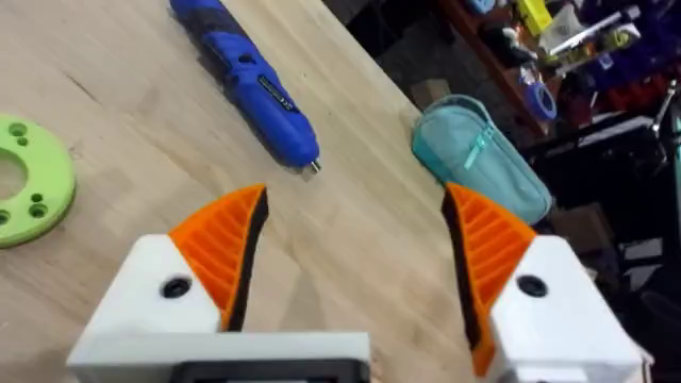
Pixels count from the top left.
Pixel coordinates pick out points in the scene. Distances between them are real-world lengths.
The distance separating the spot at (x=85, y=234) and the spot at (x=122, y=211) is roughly 1.5 cm.
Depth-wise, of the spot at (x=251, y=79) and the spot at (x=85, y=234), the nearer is the spot at (x=85, y=234).
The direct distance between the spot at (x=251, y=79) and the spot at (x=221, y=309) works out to 10.5 cm.
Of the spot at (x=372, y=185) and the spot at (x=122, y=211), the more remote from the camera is the spot at (x=372, y=185).
